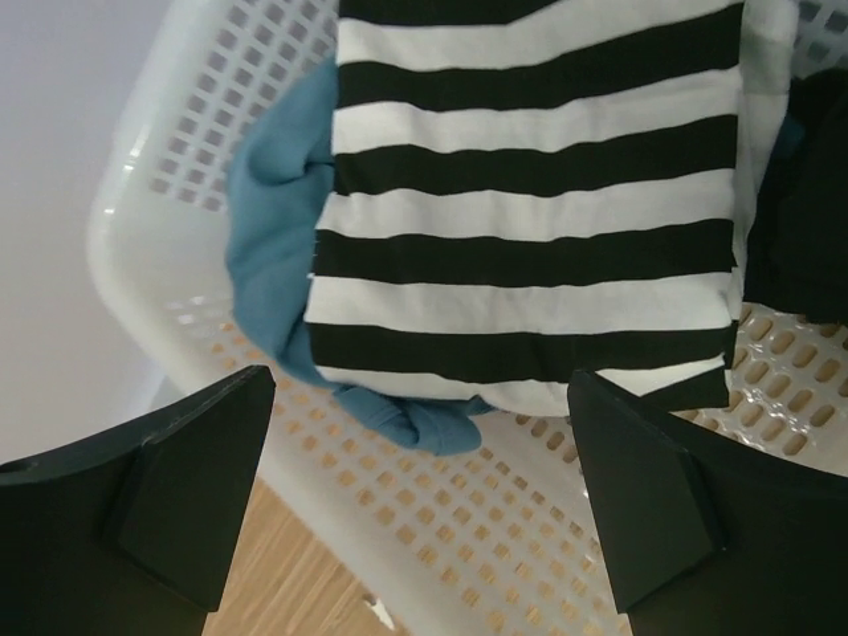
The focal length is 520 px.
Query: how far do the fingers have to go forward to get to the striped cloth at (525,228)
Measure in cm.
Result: 7.5 centimeters
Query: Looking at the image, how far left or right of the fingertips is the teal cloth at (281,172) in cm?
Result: left 6.1 centimeters
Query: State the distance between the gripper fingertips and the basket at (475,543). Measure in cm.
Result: 8.6 centimeters
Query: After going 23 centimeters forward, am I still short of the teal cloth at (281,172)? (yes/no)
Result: no
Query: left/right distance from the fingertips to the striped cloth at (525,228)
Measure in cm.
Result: right 4.1 centimeters
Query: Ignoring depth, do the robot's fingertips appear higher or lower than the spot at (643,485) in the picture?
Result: higher
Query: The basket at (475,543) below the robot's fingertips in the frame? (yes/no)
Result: yes
